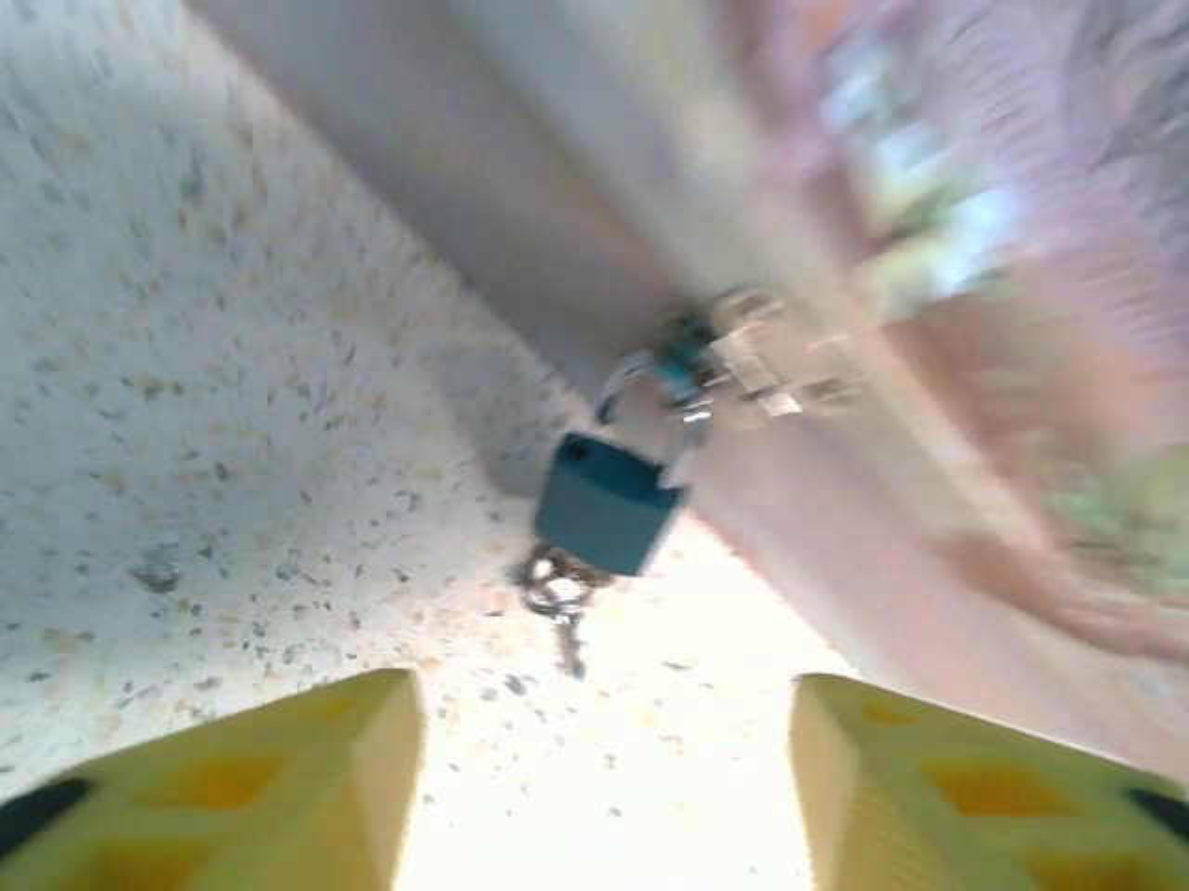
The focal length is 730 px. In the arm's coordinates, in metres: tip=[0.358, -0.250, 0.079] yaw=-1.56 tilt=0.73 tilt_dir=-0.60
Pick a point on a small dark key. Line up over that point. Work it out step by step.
Small dark key: at (563, 622)
Going straight down, the gripper lands at: (463, 638)
Gap right in the image ≈ 0.022 m
Gap up in the image ≈ 0.003 m
Image right, in the arm's axes = (cos(yaw), sin(yaw)) = (cos(-1.56), sin(-1.56)) = (0.011, -1.000)
Image up, in the arm's axes = (-sin(yaw), cos(yaw)) = (1.000, 0.011)
Move = gap right × image right + gap up × image up = 0.022 × (0.011, -1.000) + 0.003 × (1.000, 0.011) = (0.003, -0.022) m
Target = tip + move = (0.358, -0.250) + (0.003, -0.022) = (0.361, -0.272) m
Distance to move = √(0.003² + (-0.022)²) = 0.022 m
Lined up before the move (within 0.02 m)? 0.022 ≥ 0.02, so no
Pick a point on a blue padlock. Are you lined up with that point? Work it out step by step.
Blue padlock: at (608, 502)
Going straight down, the gripper lands at: (463, 638)
Gap right in the image ≈ 0.015 m
Gap up in the image ≈ 0.028 m
Image right, in the arm's axes = (cos(yaw), sin(yaw)) = (cos(-1.56), sin(-1.56)) = (0.011, -1.000)
Image up, in the arm's axes = (-sin(yaw), cos(yaw)) = (1.000, 0.011)
Move = gap right × image right + gap up × image up = 0.015 × (0.011, -1.000) + 0.028 × (1.000, 0.011) = (0.028, -0.015) m
Target = tip + move = (0.358, -0.250) + (0.028, -0.015) = (0.386, -0.265) m
Distance to move = √(0.028² + (-0.015)²) = 0.032 m
Lined up (within 0.02 m)? 0.032 ≥ 0.02, so no
